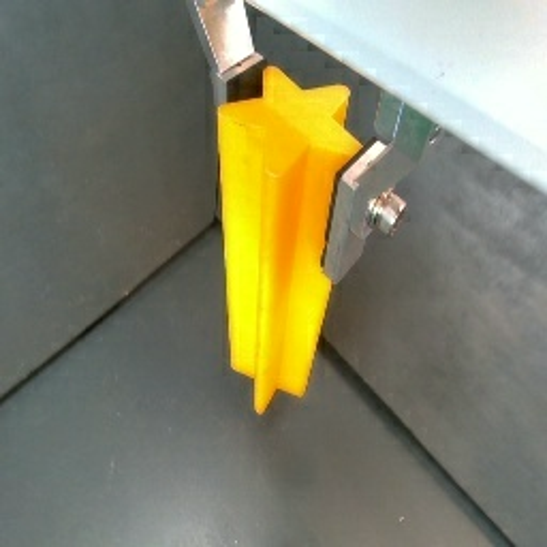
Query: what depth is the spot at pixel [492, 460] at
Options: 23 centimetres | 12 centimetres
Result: 23 centimetres
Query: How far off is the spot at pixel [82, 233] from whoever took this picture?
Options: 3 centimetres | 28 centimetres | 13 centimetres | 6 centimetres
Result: 28 centimetres
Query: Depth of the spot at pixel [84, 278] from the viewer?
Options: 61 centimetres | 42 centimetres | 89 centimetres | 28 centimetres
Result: 28 centimetres
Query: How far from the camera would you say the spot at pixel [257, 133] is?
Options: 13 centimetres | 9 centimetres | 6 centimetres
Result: 13 centimetres
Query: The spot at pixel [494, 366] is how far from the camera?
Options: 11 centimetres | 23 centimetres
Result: 23 centimetres
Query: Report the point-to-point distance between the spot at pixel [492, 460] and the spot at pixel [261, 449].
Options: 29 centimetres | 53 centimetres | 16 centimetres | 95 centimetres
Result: 16 centimetres
